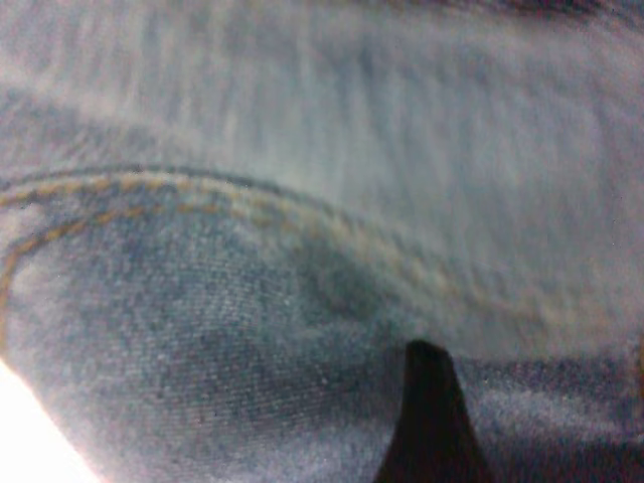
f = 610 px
In camera coordinates, pixel [388, 430] has a depth of 13 centimeters.
Judging by eye, pixel [418, 369] is 11 centimeters from the camera.
